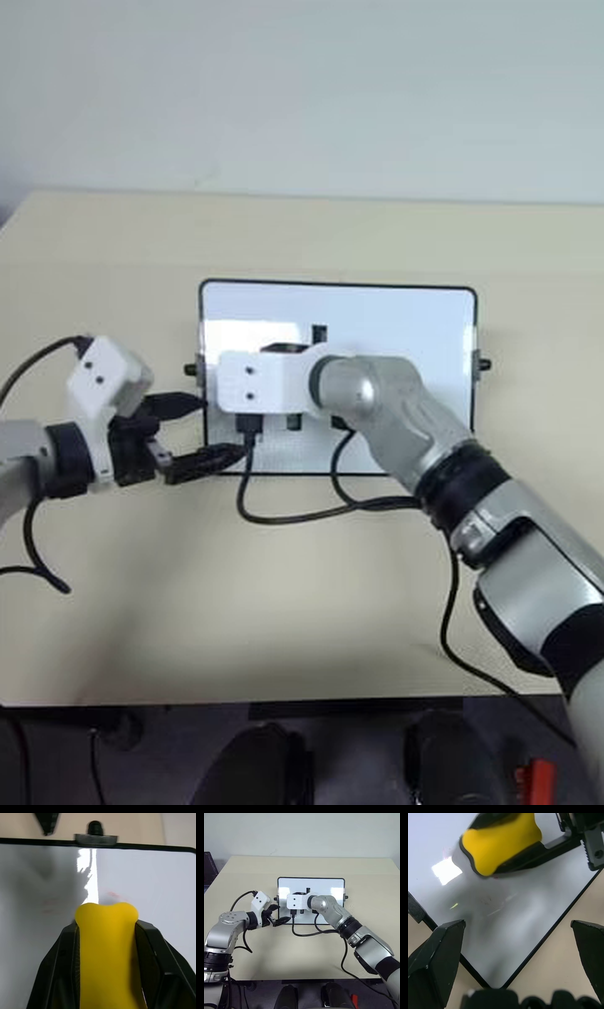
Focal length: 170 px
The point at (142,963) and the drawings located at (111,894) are 5 centimeters apart.
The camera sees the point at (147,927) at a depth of 9 centimeters.
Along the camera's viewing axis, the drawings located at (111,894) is 12 centimeters out.
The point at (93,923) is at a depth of 9 centimeters.
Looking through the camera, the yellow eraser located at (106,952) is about 8 centimeters away.
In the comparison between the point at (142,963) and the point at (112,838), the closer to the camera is the point at (142,963).
